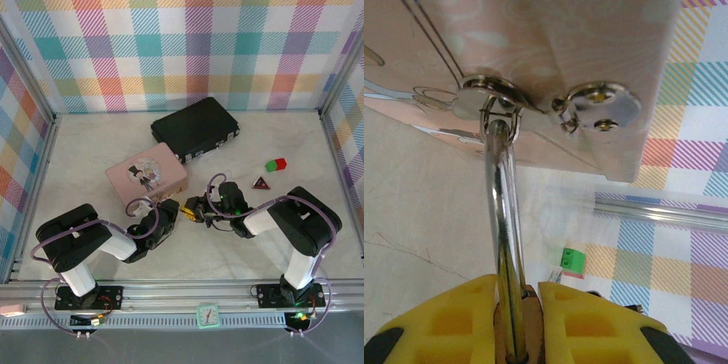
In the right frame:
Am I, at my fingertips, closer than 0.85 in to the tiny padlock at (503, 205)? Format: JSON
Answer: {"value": false}
